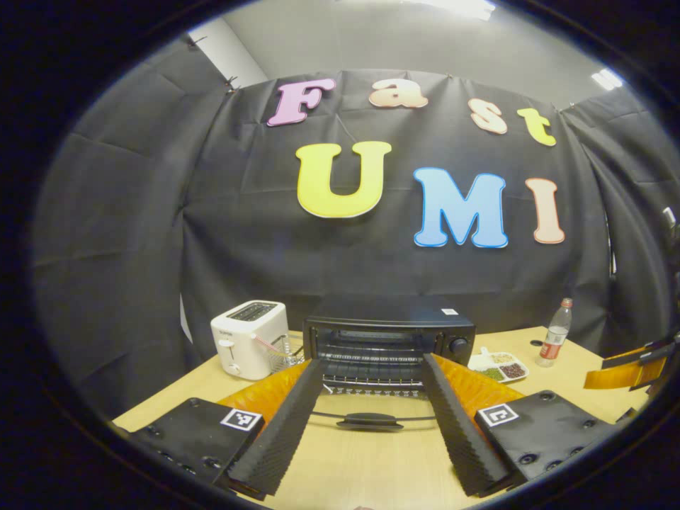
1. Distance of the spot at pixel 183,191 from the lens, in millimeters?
About 779 mm.
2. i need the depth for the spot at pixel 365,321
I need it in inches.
About 17.7 in.
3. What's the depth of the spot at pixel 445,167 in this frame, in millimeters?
About 751 mm.
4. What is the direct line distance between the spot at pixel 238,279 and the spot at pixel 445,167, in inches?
About 37.6 in.
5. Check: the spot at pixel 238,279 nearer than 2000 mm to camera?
Yes.
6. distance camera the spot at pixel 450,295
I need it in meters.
About 0.746 m.
